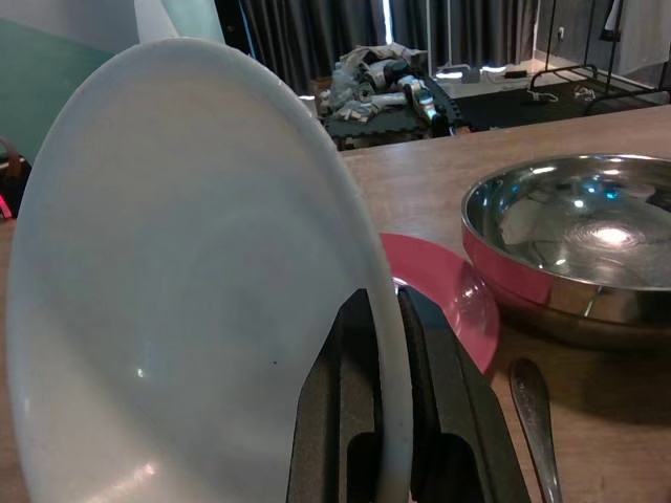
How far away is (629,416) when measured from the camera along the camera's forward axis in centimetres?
21.3

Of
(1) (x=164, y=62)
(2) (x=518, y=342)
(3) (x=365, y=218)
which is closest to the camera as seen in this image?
(3) (x=365, y=218)

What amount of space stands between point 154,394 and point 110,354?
0.83 inches

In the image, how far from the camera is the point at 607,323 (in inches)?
8.47

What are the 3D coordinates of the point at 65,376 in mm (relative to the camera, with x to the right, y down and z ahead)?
(-92, 44, 145)

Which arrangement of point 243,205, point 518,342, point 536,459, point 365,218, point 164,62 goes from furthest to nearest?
point 518,342 → point 536,459 → point 243,205 → point 164,62 → point 365,218

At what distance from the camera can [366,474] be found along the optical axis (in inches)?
2.59

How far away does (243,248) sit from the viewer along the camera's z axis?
5.28 inches

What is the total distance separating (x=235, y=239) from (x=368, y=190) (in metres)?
0.39

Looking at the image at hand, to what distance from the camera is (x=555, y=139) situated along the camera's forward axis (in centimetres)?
56.0

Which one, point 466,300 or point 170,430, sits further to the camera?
point 466,300

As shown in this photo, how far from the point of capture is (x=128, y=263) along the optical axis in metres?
0.15

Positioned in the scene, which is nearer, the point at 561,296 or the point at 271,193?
the point at 271,193

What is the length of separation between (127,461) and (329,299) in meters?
0.09

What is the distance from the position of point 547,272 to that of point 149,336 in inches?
7.44

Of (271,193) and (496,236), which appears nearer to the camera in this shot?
(271,193)

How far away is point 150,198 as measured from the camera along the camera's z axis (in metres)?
0.14

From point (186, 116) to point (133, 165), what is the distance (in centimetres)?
2.9

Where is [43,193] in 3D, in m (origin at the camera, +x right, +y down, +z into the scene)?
(-0.091, -0.017, 0.132)

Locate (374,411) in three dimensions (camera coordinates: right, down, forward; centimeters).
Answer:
(0.6, 2.5, 6.6)

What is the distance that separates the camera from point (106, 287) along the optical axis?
0.15 m

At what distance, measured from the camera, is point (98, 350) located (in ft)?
0.49

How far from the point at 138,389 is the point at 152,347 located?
0.01m
